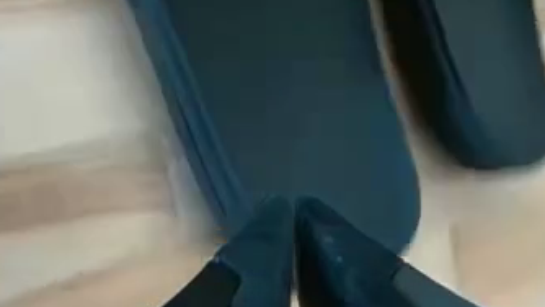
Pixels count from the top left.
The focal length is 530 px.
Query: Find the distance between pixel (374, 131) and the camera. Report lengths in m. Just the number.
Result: 0.227
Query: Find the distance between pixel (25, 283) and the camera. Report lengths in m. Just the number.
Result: 0.174
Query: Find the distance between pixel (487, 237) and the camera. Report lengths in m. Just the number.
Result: 0.303
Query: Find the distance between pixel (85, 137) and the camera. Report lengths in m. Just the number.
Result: 0.186
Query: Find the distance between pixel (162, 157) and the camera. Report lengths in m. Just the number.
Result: 0.202
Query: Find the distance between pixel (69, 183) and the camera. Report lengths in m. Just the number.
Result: 0.183
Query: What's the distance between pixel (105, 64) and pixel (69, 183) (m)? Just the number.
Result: 0.045
